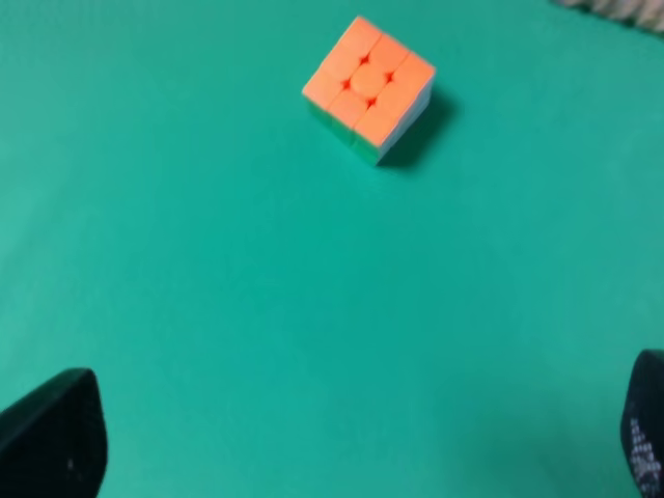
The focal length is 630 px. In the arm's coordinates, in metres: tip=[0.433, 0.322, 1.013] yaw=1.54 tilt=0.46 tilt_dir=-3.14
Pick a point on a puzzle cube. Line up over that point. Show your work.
Puzzle cube: pixel (369, 88)
Spot straight below the gripper: (348, 323)
Offset right in the image ≈ 0.013 m
Offset up in the image ≈ 0.139 m
Image right, in the arm's axes = (cos(yaw), sin(yaw)) = (cos(1.54), sin(1.54)) = (0.031, 1.000)
Image up, in the arm's axes = (-sin(yaw), cos(yaw)) = (-1.000, 0.031)
Move = offset right × image right + offset up × image up = 0.013 × (0.031, 1.000) + 0.139 × (-1.000, 0.031) = (-0.139, 0.017) m
Target = tip + move = (0.433, 0.322) + (-0.139, 0.017) = (0.294, 0.339) m
Length of the move = √((-0.139)² + 0.017²) = 0.140 m
Lined up to begin with (within 0.02 m)? 0.140 ≥ 0.02, so no
